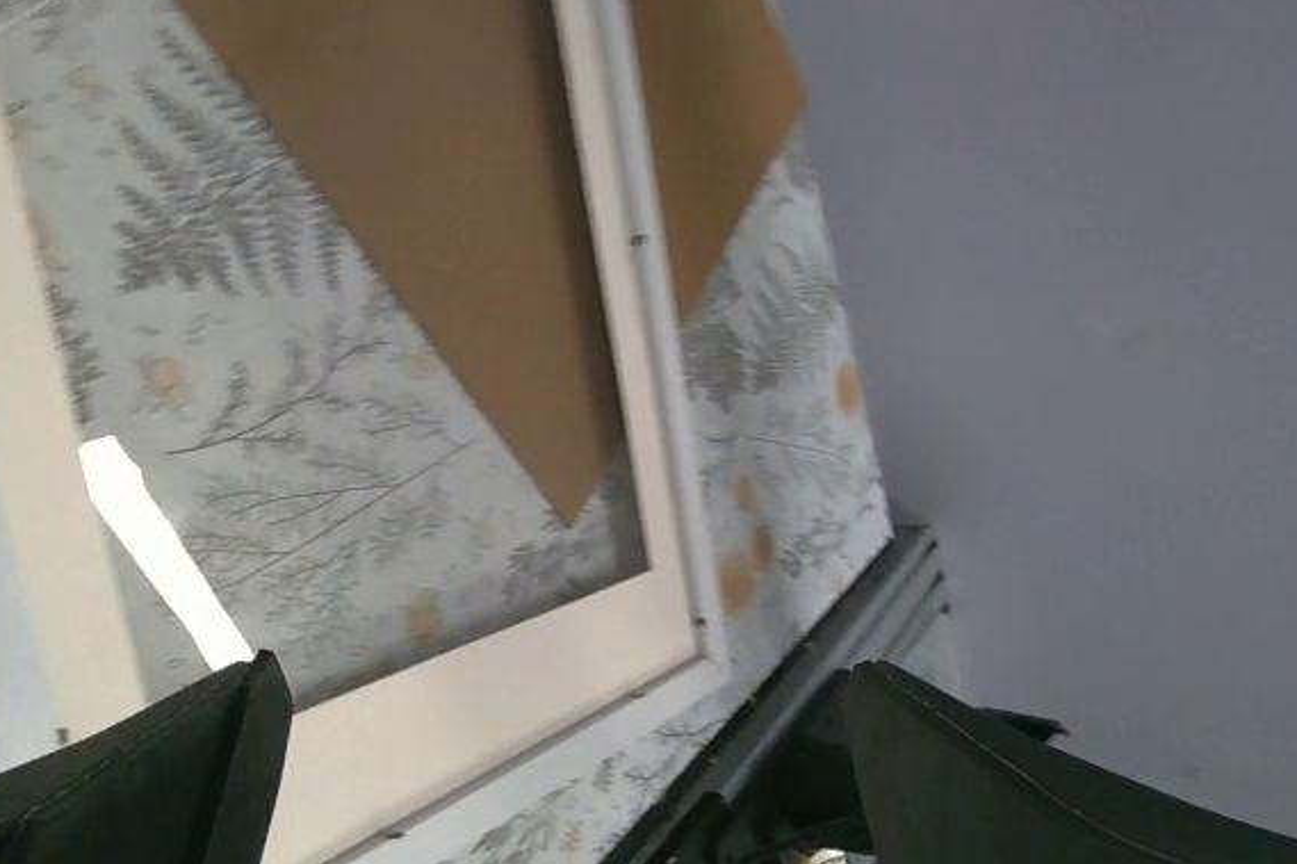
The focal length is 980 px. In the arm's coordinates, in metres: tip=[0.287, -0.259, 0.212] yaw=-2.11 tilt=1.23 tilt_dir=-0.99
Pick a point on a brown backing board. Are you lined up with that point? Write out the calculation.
Brown backing board: pixel (402, 80)
Going straight down, the gripper lands at: (63, 675)
Gap right in the picture ≈ 0.121 m
Gap up in the picture ≈ 0.239 m
Picture right, in the arm's axes = (cos(yaw), sin(yaw)) = (cos(-2.11), sin(-2.11)) = (-0.513, -0.858)
Picture up, in the arm's axes = (-sin(yaw), cos(yaw)) = (0.858, -0.513)
Move = gap right × picture right + gap up × picture up = 0.121 × (-0.513, -0.858) + 0.239 × (0.858, -0.513) = (0.143, -0.226) m
Target = tip + move = (0.287, -0.259) + (0.143, -0.226) = (0.430, -0.485) m
Length of the move = √(0.143² + (-0.226)²) = 0.267 m
Lined up (within 0.02 m)? 0.267 ≥ 0.02, so no
